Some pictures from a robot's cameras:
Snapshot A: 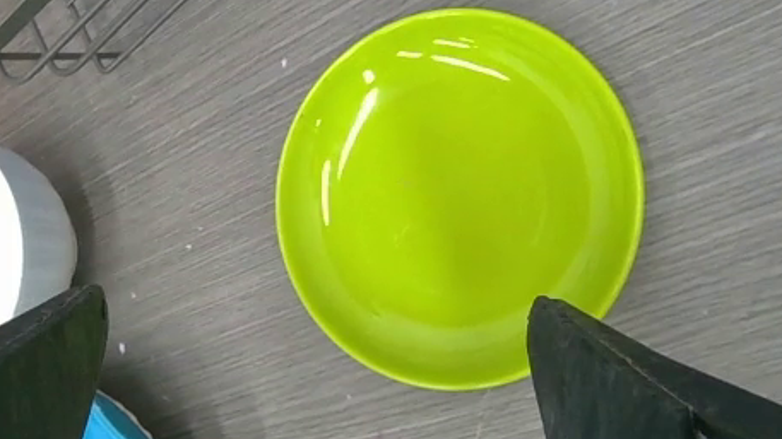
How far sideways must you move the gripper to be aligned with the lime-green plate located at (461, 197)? Right: 58 millimeters.
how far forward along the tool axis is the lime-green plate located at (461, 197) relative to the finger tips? 120 millimeters.
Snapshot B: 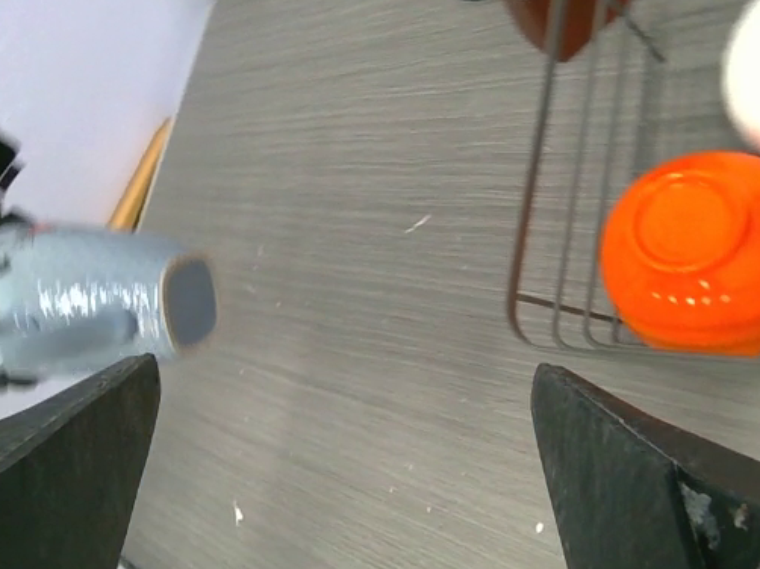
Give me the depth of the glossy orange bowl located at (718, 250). 293 millimeters.
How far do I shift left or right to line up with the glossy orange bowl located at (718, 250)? Right: 167 millimeters.
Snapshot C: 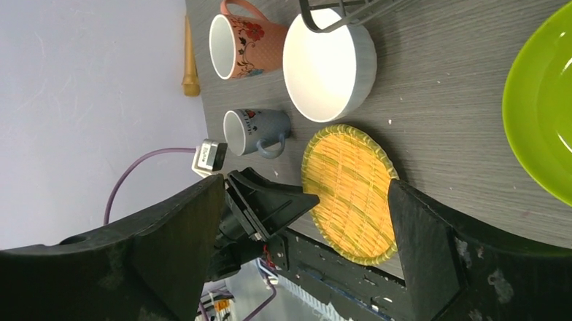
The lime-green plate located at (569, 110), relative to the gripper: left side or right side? Right.
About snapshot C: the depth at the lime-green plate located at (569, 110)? 216 millimeters.
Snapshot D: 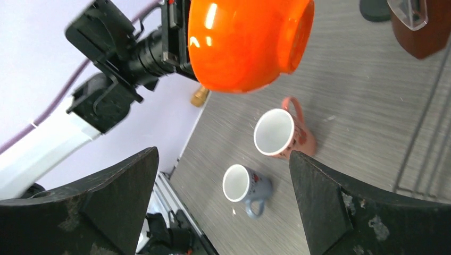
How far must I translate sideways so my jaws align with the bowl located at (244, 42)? Right: 14 millimeters.
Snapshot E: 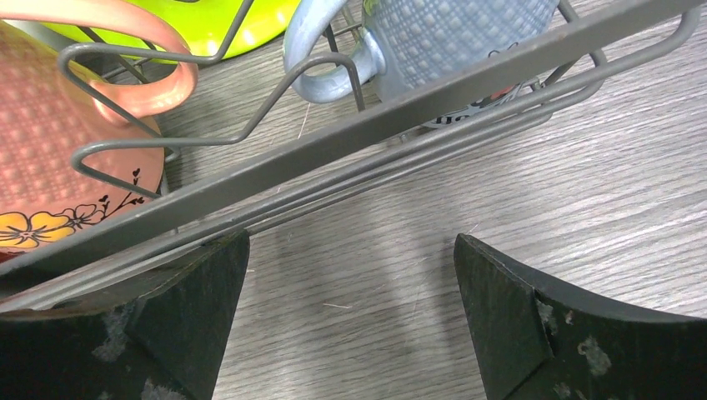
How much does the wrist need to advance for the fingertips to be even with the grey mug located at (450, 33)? 21 millimeters.
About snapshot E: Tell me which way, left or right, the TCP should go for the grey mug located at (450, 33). Right.
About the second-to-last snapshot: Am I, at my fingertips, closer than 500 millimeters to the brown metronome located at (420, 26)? Yes.
